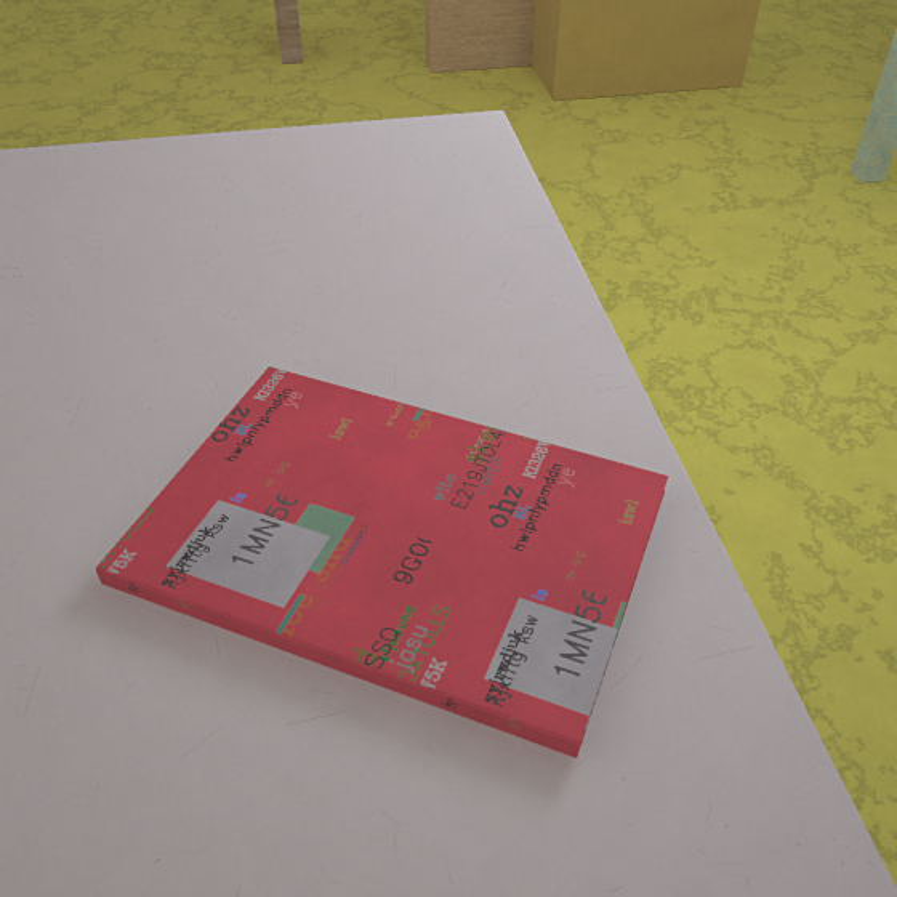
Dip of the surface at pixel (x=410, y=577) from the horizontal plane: 0 degrees
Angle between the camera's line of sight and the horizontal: 44 degrees
